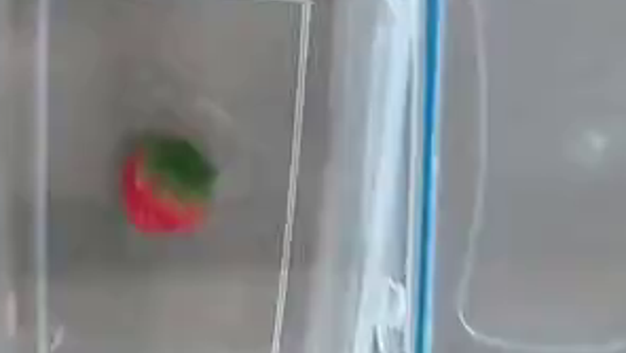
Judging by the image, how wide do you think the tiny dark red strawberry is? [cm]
3.3 cm
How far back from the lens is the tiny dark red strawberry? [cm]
27.9 cm
